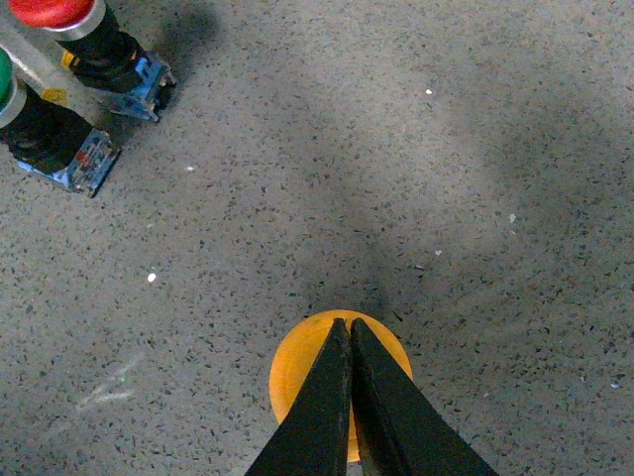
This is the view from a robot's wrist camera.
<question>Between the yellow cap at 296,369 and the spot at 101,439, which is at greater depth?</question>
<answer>spot at 101,439</answer>
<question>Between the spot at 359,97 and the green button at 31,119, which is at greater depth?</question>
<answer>spot at 359,97</answer>
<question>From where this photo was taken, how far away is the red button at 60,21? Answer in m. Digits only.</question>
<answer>0.16</answer>
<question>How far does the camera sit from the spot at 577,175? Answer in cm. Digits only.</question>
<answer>18</answer>
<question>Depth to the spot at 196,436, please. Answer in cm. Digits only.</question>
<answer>16</answer>
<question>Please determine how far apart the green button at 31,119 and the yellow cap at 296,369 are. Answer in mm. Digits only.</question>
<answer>159</answer>
